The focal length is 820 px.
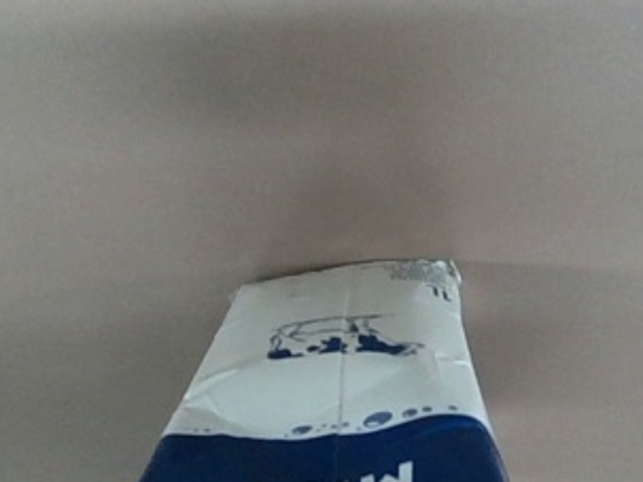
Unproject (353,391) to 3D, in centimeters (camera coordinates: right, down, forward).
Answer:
(0.7, 3.4, 18.6)

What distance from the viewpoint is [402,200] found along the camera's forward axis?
25.9 cm

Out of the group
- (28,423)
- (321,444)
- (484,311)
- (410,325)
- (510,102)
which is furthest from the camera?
(28,423)

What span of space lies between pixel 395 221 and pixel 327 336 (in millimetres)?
58

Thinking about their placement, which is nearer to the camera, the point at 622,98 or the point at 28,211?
the point at 622,98

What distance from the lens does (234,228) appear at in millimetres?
271

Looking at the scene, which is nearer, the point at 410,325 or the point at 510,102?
the point at 410,325

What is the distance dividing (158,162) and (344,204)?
0.061 meters

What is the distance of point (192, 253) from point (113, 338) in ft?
0.148

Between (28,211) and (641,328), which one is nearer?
(641,328)

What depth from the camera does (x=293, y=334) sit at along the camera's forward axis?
0.738ft

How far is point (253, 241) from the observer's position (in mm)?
272

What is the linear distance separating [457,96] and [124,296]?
5.14 inches

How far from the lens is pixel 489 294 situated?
264mm

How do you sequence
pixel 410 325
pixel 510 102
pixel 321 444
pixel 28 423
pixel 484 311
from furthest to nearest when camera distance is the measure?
pixel 28 423
pixel 484 311
pixel 510 102
pixel 410 325
pixel 321 444

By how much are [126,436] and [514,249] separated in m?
0.158

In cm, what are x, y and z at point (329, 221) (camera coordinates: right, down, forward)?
(0.3, -0.6, 26.5)

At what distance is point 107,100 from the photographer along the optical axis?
0.869ft

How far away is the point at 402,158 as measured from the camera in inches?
10.02

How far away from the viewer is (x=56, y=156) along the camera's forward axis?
0.274 metres

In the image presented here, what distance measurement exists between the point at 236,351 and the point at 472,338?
3.43 inches

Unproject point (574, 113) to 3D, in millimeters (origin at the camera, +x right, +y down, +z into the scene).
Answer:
(75, -38, 241)

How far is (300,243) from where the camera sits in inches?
10.60
